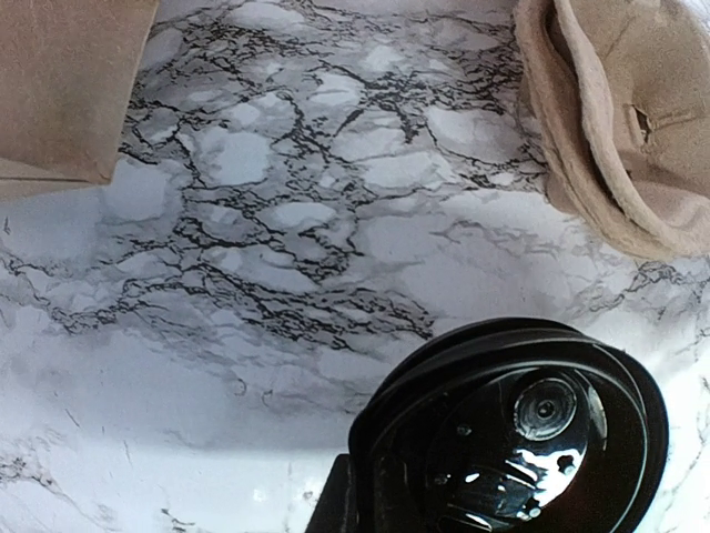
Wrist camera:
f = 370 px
(1) Between the spot at pixel (304, 117) and the spot at pixel (220, 212), how far is it in centimetres?
Solution: 4.7
(2) Camera-to-spot at pixel (590, 209) range in centimetres?
Solution: 8.9
(3) how far is it the spot at pixel (688, 321) to the spot at pixel (267, 229)
Measure in centimetres.
Solution: 20.5
(4) How much distance separates the camera from the spot at pixel (688, 321) in centimetres?
Solution: 14.1
(5) The spot at pixel (133, 518): more than 20 cm from the lens or not?
Solution: No.
(6) How far apart, point to point, are the spot at pixel (133, 518) and the spot at pixel (590, 209) in centimetres?
Solution: 20.7
(7) The spot at pixel (267, 229) — depth in centimetres?
Solution: 12.8
